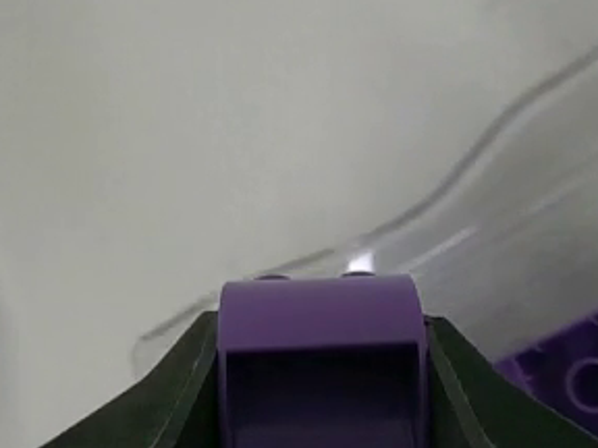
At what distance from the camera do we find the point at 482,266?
9.46 inches

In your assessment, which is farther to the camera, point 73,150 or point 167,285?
point 73,150

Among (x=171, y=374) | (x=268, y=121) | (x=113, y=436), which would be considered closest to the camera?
(x=113, y=436)

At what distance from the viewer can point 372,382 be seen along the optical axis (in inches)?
4.91

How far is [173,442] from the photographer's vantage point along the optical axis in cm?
8.9

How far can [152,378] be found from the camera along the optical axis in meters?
0.111

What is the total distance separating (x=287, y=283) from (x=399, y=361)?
2.3 cm

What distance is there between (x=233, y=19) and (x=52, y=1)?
10.8 centimetres

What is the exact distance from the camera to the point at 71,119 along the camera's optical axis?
0.353 m

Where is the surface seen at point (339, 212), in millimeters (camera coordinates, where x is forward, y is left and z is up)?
(271, -14, 4)

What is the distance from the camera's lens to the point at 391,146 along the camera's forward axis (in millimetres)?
263

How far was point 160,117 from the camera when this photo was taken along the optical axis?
0.323 m

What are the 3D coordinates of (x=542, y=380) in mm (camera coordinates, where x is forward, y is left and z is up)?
(193, -58, -37)

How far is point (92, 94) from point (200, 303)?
0.357 feet

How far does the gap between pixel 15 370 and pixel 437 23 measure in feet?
0.742

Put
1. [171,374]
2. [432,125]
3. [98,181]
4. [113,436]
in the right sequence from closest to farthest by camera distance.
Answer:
[113,436]
[171,374]
[432,125]
[98,181]

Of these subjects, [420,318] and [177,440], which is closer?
[177,440]

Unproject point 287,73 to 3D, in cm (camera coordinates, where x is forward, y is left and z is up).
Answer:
(29.0, 0.4, 5.3)

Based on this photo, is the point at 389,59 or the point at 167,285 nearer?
the point at 389,59

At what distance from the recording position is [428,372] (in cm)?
12.3

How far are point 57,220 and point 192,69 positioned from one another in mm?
90

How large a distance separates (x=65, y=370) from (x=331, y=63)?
0.538ft

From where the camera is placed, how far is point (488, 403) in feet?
0.323
